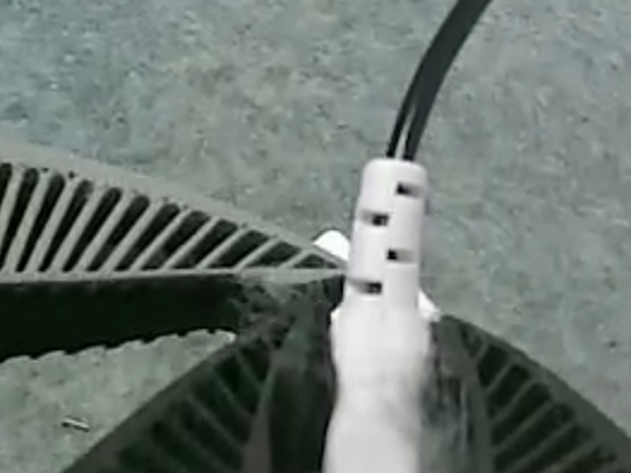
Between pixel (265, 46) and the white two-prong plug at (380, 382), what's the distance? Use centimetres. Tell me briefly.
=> That's roughly 31.2 centimetres.
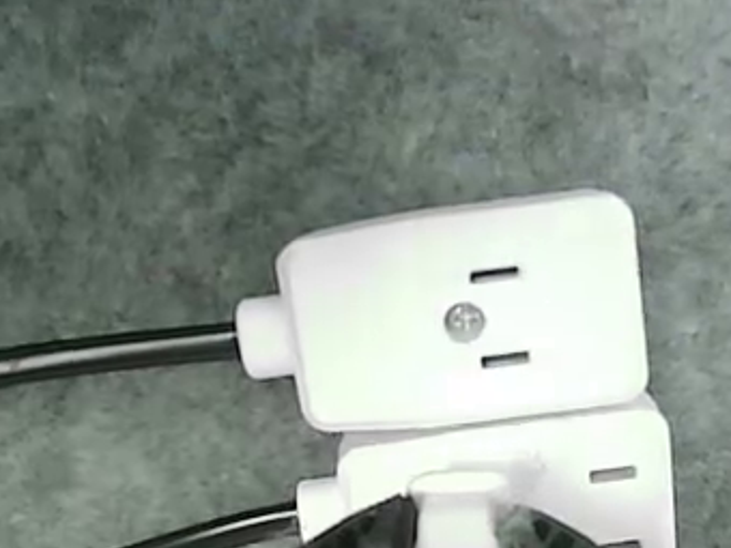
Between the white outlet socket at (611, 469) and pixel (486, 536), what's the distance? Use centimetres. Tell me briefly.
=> That's roughly 4.5 centimetres.
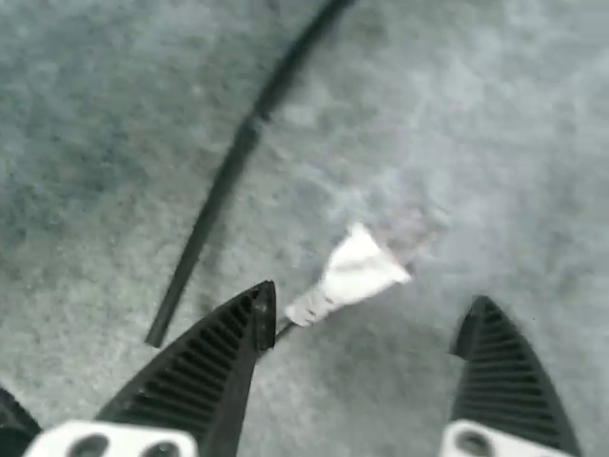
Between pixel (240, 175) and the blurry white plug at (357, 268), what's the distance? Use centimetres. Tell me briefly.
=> That's roughly 4.8 centimetres.
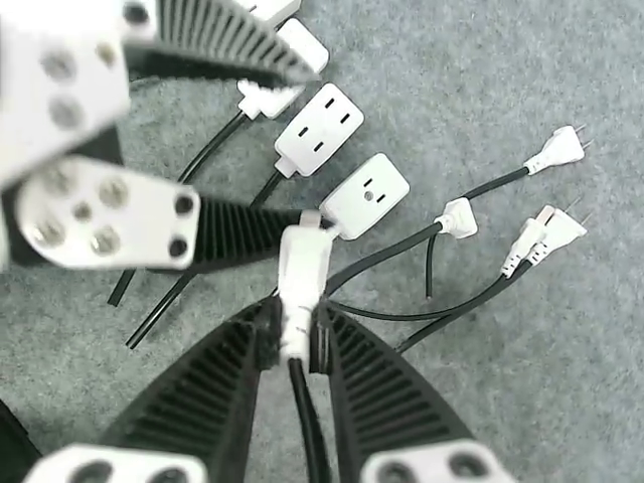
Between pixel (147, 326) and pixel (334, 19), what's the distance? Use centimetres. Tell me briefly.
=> That's roughly 20.9 centimetres.
